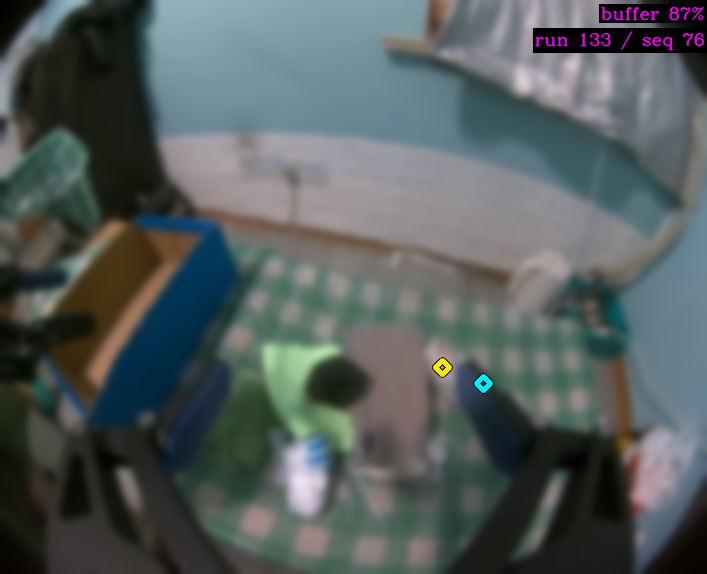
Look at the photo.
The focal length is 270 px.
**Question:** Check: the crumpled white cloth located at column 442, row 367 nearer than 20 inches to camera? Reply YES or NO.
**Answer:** YES

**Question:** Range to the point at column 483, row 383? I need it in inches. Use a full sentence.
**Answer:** The point at column 483, row 383 has a depth from the camera of 3.3 inches.

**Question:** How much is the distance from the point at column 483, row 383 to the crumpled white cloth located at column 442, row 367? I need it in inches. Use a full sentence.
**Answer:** Measured in 3D, the distance from the point at column 483, row 383 to the crumpled white cloth located at column 442, row 367 is 9.3 inches.

